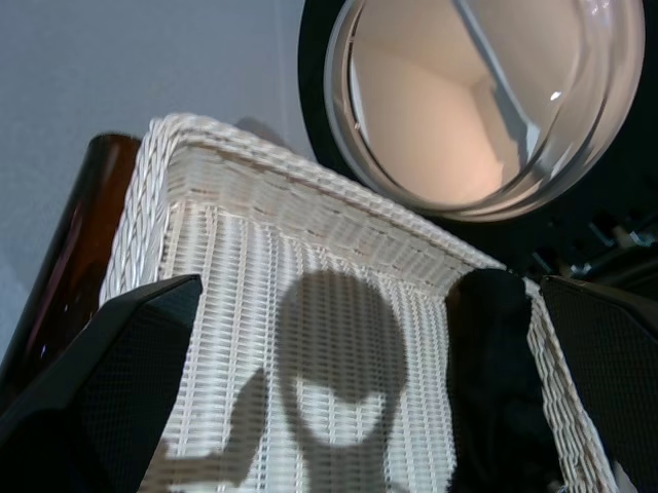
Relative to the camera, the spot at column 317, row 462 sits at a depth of 263 millimeters.
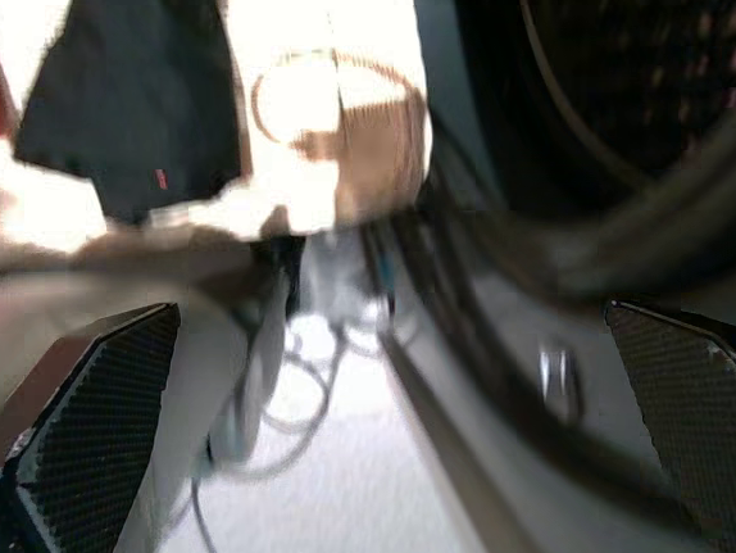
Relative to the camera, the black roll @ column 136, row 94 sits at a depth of 235 millimeters.
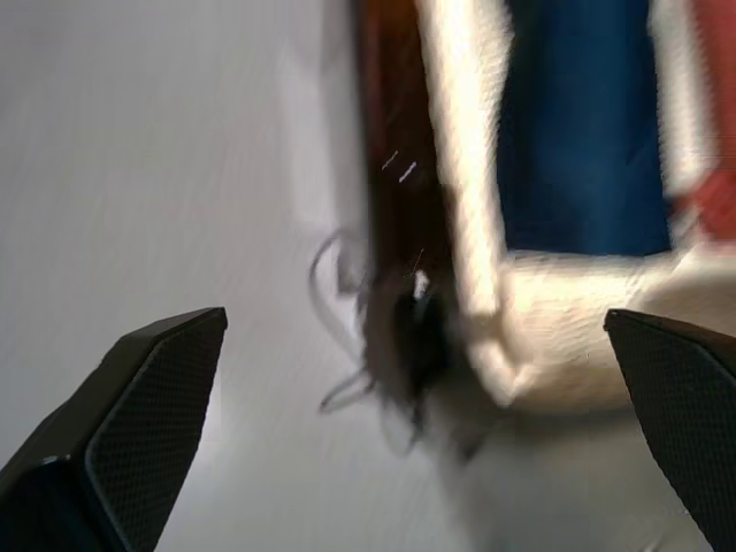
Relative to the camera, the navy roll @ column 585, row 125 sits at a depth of 223 millimeters.
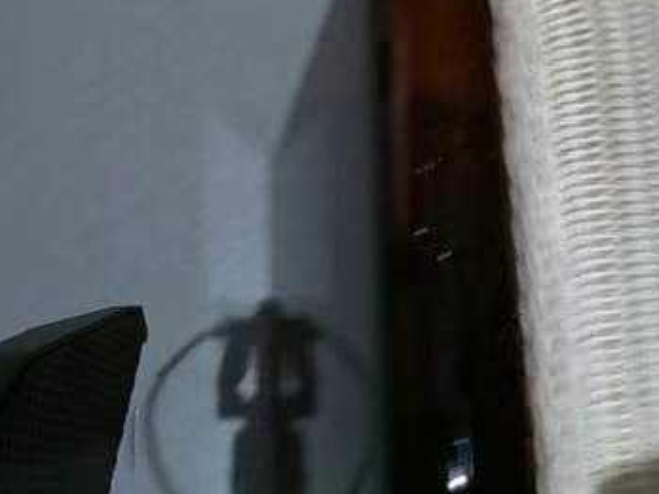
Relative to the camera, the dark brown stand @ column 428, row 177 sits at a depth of 282 millimeters.
